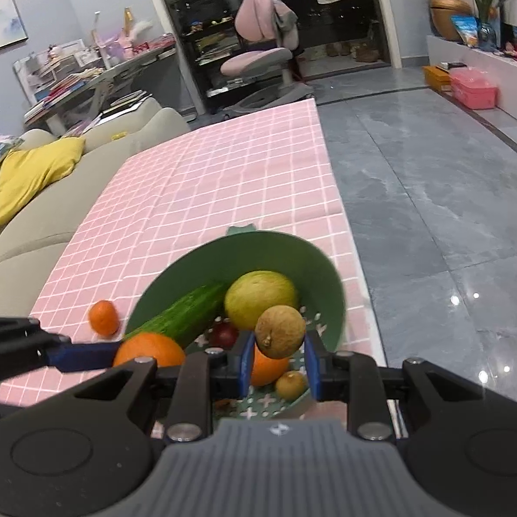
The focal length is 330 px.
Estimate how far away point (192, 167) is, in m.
0.694
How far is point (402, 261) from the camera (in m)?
0.879
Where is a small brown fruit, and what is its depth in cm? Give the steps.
Location: (279, 331)
Opposite edges: (280, 305), (280, 359)
Size in the image = 359 − 305 = 54 px
True size ≈ 2.5 cm
Depth = focal length × true size / size in the image = 330 × 2.5 / 54 = 15.3 cm
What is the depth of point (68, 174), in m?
1.024
